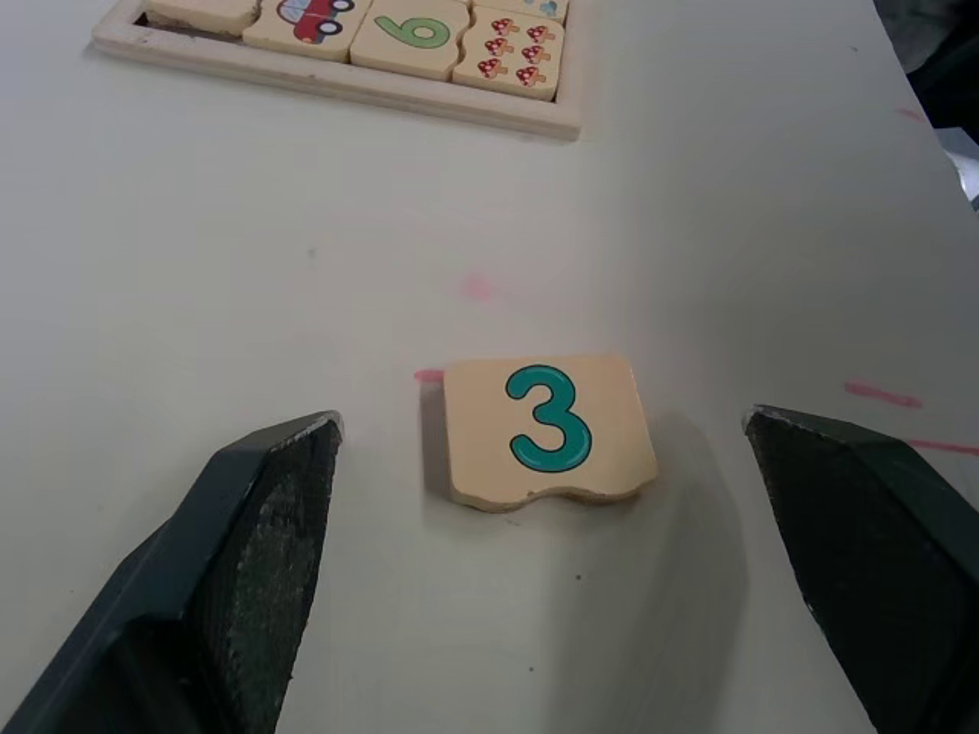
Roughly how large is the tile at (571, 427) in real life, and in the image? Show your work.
True span ≈ 3.5 cm
Edges: (449, 438), (644, 422)
Span in pixels = √((644 − 449)² + (438 − 422)²) = 196 px
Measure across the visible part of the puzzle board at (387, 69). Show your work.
True span ≈ 10.5 cm
Edges: (187, 69), (585, 69)
Span in pixels = 585 − 187 = 398 px
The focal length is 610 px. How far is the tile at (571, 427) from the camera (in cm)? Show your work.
Distance = focal length × true span ÷ span in pixels = 610 × 3.5 ÷ 196 = 10.9 cm
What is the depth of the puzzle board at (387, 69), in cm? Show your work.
Distance = focal length × true span ÷ span in pixels = 610 × 10.5 ÷ 398 = 16.1 cm
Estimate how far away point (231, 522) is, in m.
0.06
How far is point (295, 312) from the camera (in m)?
0.12
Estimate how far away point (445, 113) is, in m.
0.15
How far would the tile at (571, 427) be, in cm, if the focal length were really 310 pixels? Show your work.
Distance = focal length × true span ÷ span in pixels = 310 × 3.5 ÷ 196 = 5.5 cm
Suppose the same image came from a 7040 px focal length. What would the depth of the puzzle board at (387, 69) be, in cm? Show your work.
Distance = focal length × true span ÷ span in pixels = 7040 × 10.5 ÷ 398 = 185.7 cm
